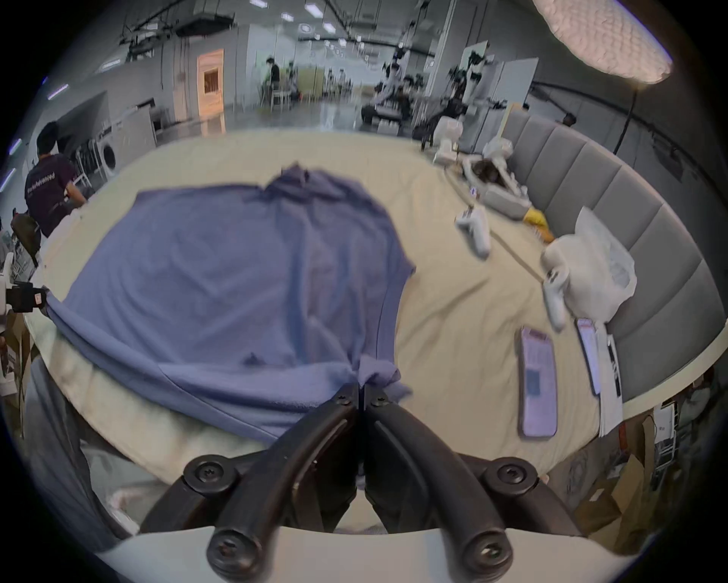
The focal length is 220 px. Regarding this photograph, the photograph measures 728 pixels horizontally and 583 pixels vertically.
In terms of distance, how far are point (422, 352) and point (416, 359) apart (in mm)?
12

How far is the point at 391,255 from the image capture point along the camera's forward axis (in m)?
0.314

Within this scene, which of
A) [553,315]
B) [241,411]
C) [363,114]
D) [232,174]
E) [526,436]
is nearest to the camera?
[241,411]

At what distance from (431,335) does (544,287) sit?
1.005ft

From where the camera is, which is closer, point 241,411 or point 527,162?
point 241,411

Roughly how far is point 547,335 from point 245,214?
554 millimetres

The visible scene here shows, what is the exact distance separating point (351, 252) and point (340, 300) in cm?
8.5

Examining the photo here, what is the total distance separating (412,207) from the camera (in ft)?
1.361

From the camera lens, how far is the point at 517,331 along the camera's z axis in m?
0.271

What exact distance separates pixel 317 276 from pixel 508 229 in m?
0.476

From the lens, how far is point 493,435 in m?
0.179

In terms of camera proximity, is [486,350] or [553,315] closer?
[486,350]

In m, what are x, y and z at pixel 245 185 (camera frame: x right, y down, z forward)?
(-0.245, -0.218, 0.366)

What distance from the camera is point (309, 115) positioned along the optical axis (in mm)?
3264

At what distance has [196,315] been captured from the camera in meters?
0.207

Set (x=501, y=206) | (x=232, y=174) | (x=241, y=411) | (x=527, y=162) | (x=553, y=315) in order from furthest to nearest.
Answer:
(x=527, y=162), (x=501, y=206), (x=232, y=174), (x=553, y=315), (x=241, y=411)

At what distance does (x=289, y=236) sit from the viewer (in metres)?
0.307

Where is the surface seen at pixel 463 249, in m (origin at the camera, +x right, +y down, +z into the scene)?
(0.181, -0.077, 0.361)

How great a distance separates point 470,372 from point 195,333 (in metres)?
0.323

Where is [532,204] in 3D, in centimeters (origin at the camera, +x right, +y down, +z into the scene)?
(60.4, -31.6, 57.9)

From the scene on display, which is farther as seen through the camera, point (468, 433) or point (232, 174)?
point (232, 174)

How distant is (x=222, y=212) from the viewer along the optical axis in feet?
1.057

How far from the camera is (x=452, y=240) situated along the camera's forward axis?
36.9cm
